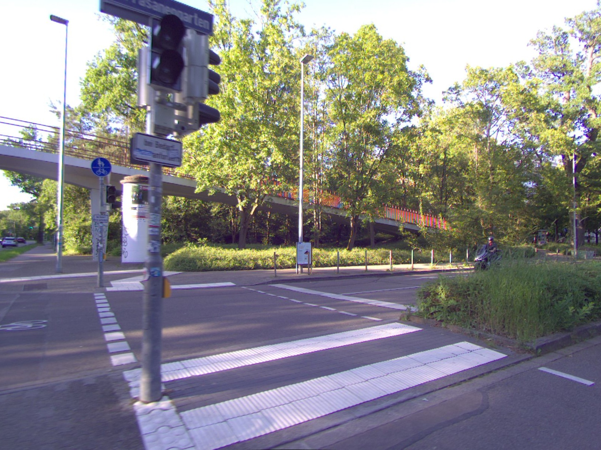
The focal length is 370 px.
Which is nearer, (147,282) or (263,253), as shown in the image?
(147,282)

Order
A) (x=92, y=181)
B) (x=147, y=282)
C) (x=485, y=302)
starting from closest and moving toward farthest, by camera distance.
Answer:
(x=485, y=302), (x=147, y=282), (x=92, y=181)

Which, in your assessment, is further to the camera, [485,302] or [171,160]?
[485,302]

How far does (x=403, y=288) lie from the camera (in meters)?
10.8

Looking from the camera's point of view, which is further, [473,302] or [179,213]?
[179,213]

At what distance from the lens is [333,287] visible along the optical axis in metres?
11.1

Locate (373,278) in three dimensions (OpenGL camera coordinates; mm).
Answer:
(2763, -1935, -13973)

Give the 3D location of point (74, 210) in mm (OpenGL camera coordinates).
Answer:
(-18251, 1144, -29508)

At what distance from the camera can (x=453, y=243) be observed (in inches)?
1033

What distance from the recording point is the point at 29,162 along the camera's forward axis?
18.3m

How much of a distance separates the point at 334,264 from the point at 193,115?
15.6 metres

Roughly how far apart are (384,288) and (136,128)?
357 inches

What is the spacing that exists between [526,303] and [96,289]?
1039 cm

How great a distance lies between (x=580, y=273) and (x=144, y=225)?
53.1 ft

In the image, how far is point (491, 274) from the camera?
5.89 meters

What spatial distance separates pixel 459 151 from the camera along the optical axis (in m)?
41.4

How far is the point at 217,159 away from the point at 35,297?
11012 mm

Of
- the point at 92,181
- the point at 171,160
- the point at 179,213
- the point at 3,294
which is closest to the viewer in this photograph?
the point at 171,160

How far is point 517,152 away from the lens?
31223 millimetres

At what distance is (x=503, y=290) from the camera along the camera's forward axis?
542 cm

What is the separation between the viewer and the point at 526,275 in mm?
5796

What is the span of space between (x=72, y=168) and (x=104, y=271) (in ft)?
26.8

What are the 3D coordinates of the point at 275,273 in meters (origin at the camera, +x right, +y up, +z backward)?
(-0.95, -1.75, -14.01)
